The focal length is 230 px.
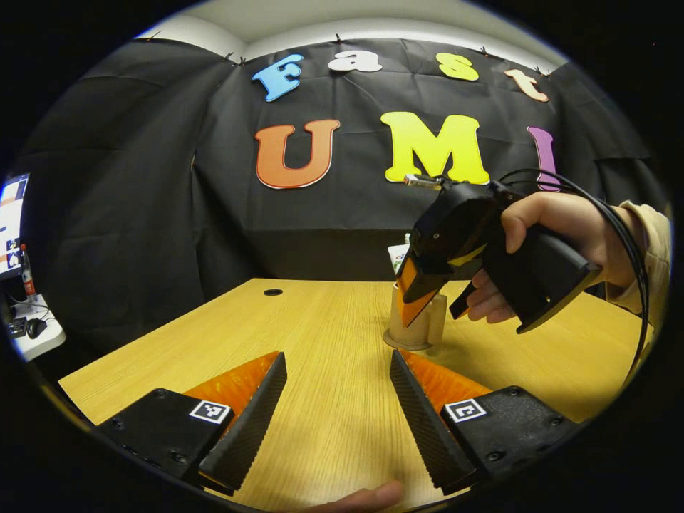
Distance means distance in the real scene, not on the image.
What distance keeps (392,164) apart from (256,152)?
1.452ft

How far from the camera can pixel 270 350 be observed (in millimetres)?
294

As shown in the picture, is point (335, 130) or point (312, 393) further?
point (335, 130)

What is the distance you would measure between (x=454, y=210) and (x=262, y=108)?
850mm

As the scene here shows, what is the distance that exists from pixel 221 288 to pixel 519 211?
2.625ft

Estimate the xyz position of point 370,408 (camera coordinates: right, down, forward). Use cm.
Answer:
(3.0, 17.5, 18.2)

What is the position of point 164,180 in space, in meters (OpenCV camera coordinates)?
(-0.540, -0.269, 0.504)

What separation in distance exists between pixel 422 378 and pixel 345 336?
257 mm

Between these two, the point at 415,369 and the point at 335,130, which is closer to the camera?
the point at 415,369

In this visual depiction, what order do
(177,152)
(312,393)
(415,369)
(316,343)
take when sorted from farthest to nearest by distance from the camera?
(177,152)
(316,343)
(312,393)
(415,369)

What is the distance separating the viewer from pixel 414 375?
106mm

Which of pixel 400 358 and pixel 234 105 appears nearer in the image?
pixel 400 358

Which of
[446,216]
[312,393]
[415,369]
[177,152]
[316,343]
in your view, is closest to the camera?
[415,369]

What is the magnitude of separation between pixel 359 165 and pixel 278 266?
441 mm

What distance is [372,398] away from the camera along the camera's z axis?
19.9 centimetres

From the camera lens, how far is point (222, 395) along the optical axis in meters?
0.081

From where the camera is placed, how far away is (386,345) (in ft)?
1.028

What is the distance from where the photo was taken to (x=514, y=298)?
5.97 inches

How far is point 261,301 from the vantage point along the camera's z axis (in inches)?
19.96

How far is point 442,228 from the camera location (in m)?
0.163

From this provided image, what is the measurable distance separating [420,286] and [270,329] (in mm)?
278

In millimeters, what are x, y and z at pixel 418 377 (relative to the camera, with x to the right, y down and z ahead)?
(43, 76, 106)

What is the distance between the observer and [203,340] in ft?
0.990
